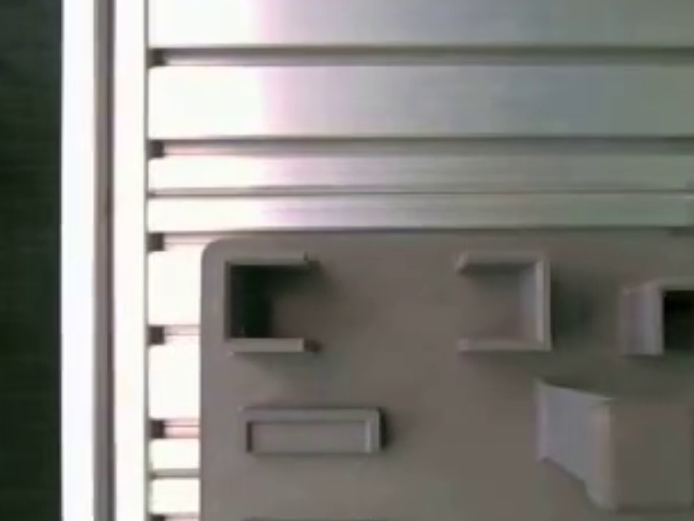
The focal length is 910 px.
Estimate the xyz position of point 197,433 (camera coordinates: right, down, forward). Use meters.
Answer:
(-0.063, 0.074, 0.389)

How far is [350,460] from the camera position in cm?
37.5

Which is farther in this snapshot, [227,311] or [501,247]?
[501,247]

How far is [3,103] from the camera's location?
1.299 m

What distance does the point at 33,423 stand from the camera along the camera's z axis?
125.0 centimetres

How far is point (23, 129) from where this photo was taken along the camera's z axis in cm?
129.2

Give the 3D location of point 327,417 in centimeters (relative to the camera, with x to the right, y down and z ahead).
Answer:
(-0.7, 6.4, 36.7)

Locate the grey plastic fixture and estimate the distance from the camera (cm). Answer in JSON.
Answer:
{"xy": [446, 412], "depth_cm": 37.6}

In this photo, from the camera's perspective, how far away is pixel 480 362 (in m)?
0.377

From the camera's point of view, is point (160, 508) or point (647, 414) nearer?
point (647, 414)

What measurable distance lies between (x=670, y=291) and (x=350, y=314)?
0.130 metres

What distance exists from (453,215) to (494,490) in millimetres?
118

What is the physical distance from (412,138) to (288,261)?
8.6 centimetres

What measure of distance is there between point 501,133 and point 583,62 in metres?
0.048

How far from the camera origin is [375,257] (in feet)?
1.262

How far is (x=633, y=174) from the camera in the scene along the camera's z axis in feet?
1.275

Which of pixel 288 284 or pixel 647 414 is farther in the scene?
pixel 288 284

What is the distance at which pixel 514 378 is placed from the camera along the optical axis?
375mm
